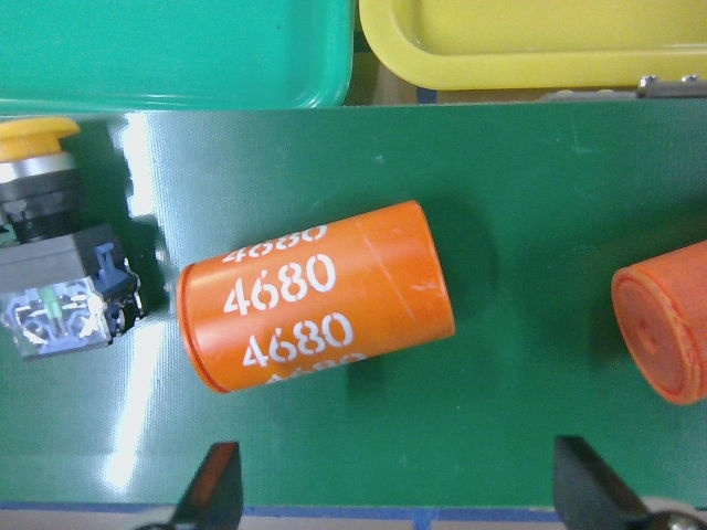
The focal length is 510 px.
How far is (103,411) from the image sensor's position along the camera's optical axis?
0.648 ft

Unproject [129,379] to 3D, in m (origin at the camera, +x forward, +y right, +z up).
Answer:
(0.196, -0.086, -0.044)

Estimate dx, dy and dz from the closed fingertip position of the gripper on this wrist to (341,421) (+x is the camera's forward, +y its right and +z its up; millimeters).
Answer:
(32, -17, -1)

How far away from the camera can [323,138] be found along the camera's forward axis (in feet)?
0.608

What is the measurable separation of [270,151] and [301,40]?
0.095 m

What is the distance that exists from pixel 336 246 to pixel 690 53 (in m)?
0.182

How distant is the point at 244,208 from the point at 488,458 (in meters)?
0.129

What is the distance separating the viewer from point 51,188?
0.169 meters

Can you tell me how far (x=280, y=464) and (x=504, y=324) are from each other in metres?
0.099

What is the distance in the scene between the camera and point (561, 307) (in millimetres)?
186

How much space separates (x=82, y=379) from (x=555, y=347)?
0.586 feet

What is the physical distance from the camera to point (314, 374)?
192 mm

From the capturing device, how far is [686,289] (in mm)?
147

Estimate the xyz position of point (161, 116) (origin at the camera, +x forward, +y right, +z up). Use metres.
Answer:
(0.188, -0.071, 0.054)

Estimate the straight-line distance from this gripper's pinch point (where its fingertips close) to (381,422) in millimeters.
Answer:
32

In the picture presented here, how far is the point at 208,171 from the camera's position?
189 mm

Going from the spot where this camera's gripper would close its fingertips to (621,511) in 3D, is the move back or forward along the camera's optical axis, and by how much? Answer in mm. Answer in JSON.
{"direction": "back", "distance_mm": 51}

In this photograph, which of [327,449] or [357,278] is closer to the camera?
[357,278]

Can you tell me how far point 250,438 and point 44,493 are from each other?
0.085 meters

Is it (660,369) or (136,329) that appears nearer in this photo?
(660,369)

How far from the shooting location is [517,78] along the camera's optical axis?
220 millimetres

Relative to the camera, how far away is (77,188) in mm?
178

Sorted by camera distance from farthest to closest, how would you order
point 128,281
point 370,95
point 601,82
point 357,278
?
1. point 370,95
2. point 601,82
3. point 128,281
4. point 357,278

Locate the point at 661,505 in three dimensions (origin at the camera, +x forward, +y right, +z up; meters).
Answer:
(0.187, 0.112, -0.088)

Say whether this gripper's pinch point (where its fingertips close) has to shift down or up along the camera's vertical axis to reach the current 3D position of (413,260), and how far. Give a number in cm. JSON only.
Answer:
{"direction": "up", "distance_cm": 5.9}

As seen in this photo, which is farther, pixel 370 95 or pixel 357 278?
pixel 370 95

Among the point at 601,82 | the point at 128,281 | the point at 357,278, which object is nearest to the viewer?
the point at 357,278
